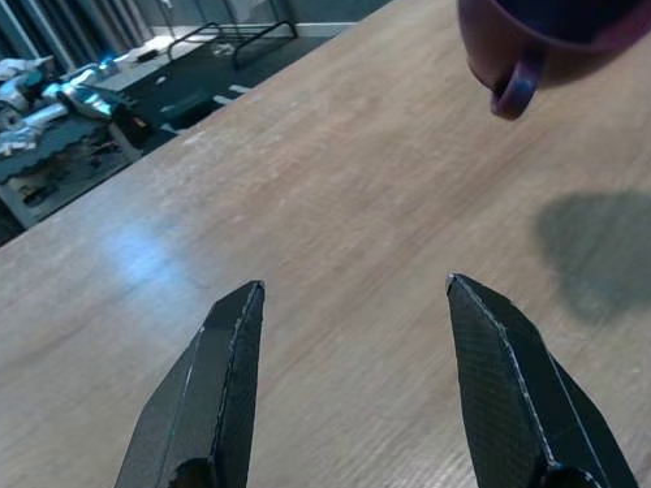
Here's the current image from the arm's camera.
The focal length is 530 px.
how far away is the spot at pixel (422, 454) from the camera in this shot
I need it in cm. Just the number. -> 23
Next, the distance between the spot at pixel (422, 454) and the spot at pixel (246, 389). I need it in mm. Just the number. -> 166
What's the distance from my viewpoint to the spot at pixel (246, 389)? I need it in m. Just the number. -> 0.09
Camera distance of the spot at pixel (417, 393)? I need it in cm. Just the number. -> 25
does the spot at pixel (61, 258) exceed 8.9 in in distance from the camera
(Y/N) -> Y
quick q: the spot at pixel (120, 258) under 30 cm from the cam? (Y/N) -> N
